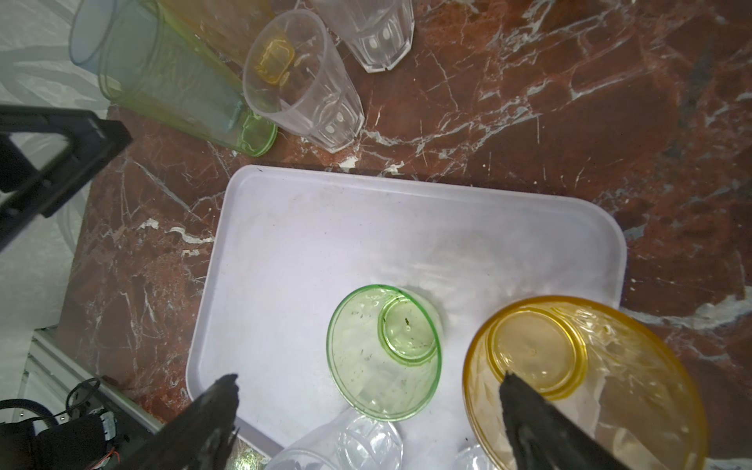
The horizontal offset in the image from the tool tip to the tray @ (317, 234) is 0.05m to the left.
Counting only the direction the gripper points, the tray @ (317, 234) is ahead of the jaw tips by 0.19m.
